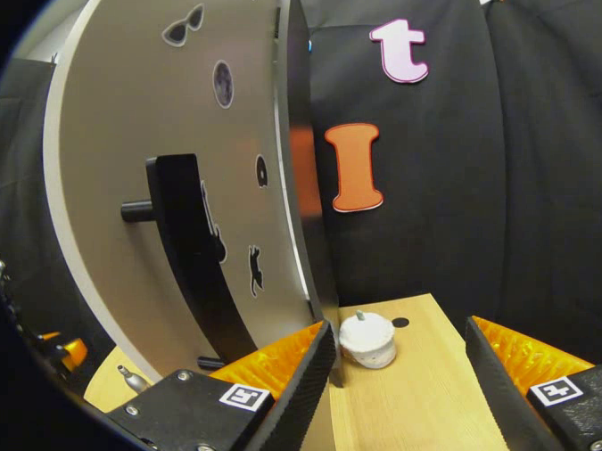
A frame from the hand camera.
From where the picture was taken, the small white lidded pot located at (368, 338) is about 180 mm away.
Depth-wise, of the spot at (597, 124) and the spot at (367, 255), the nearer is the spot at (597, 124).
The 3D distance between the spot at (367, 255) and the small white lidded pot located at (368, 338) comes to 120 mm.
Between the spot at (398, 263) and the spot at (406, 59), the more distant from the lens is the spot at (398, 263).
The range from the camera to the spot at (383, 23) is 209 mm.
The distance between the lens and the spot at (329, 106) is 243 mm.
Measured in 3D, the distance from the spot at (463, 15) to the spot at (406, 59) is 104 mm.
